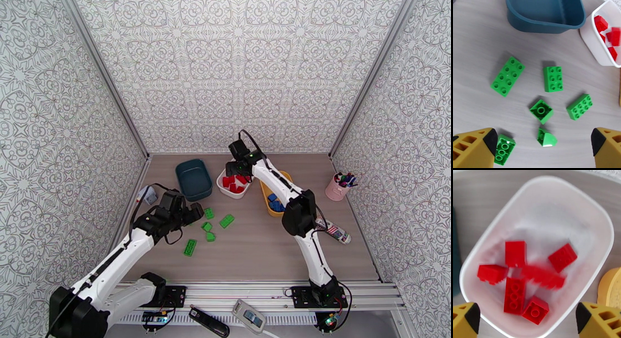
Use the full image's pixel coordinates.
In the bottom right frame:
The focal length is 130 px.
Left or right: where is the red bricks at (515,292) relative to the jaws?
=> My answer: left.
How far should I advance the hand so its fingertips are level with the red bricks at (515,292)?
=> 9.1 cm or so.
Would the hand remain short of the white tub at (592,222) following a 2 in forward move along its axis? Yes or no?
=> yes
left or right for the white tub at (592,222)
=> Right for the white tub at (592,222).
